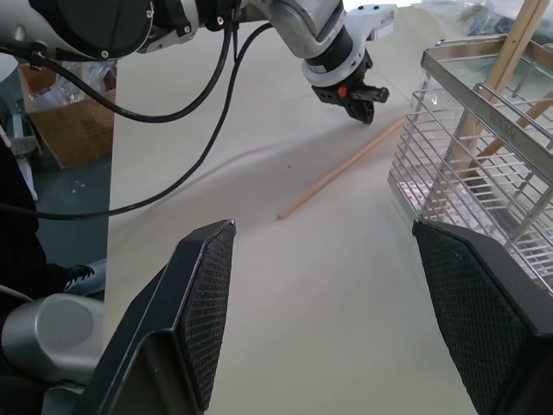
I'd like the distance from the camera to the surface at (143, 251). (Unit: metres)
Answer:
0.302 metres
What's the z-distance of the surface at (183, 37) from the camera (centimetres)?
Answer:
28.0 centimetres
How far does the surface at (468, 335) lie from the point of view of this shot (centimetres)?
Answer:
7.2 centimetres
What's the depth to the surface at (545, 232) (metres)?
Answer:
0.179 metres
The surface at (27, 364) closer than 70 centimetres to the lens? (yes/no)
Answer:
Yes
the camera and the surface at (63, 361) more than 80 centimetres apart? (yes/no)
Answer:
No
